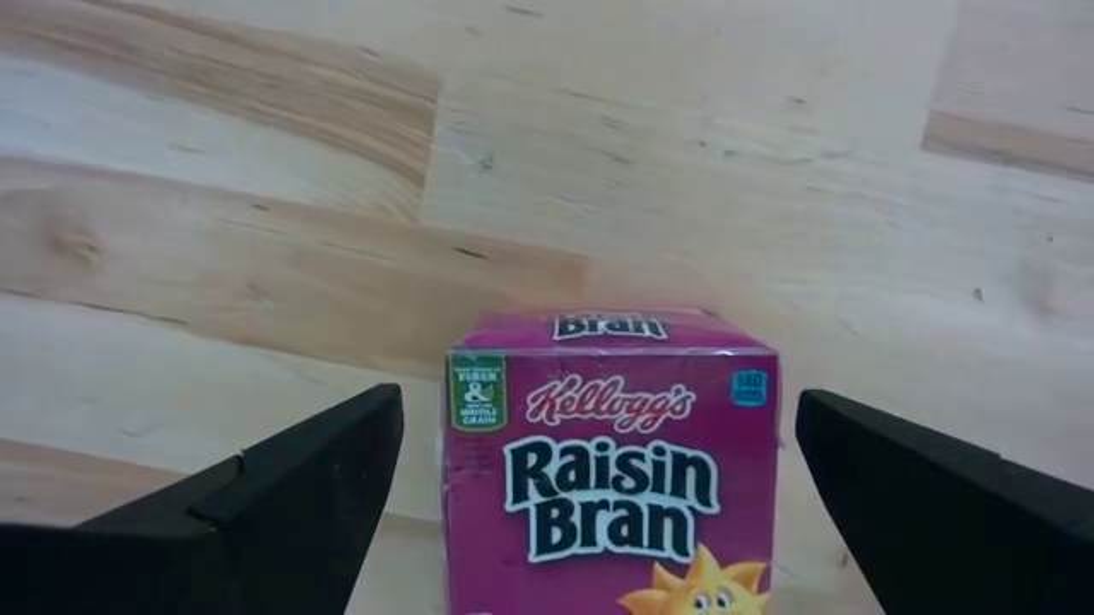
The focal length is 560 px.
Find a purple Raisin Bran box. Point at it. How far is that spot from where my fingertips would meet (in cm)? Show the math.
Where the fingertips would meet: at (603, 409), depth ≈ 11.0 cm
Purple Raisin Bran box: at (612, 412), depth ≈ 11.9 cm
Forward = object depth - fingertip depth = 11.9 - 11.0 = 0.9 cm
Right of the fingertips ≈ 0.3 cm
Down from the fingertips ≈ 0.2 cm
Distance = √(forward² + right² + down²) = √(0.9² + 0.3² + 0.2²) = 1.0 cm
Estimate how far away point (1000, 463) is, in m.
0.07
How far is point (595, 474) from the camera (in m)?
0.12
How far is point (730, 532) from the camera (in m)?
0.12
